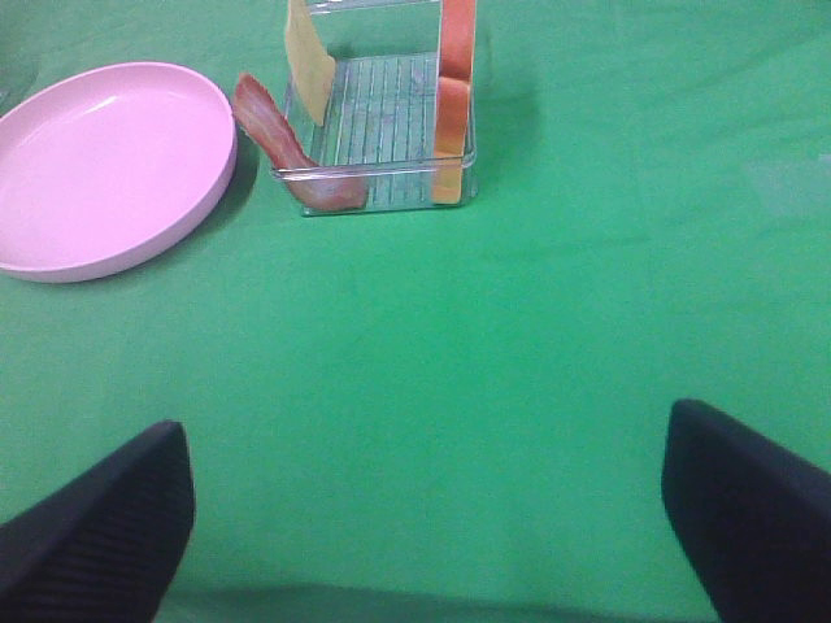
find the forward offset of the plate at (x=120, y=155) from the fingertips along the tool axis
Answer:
39.3 cm.
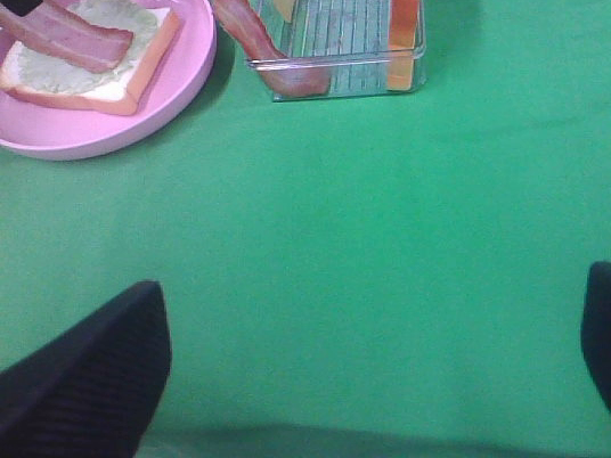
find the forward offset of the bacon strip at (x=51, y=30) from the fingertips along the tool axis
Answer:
33.9 cm.
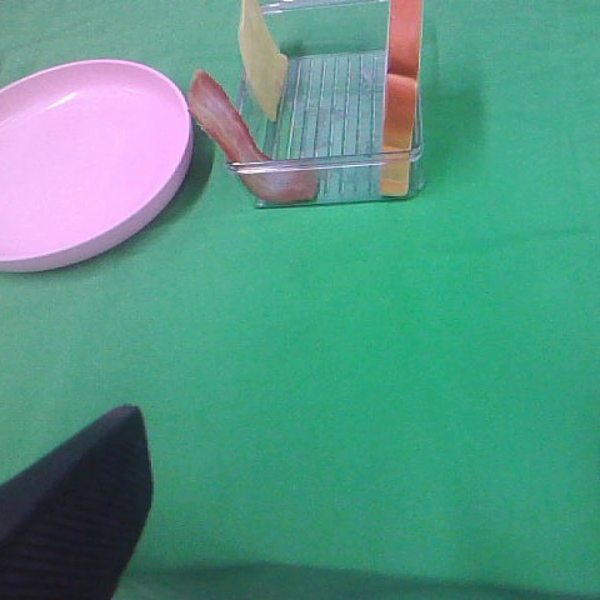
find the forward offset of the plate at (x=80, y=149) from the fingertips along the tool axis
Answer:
39.2 cm.
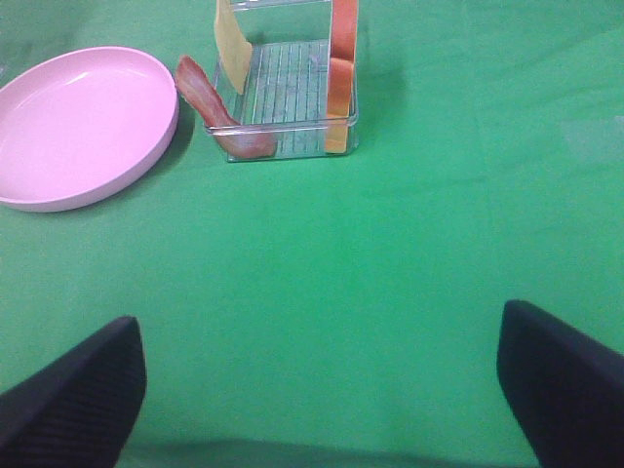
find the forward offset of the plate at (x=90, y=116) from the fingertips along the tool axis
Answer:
39.3 cm.
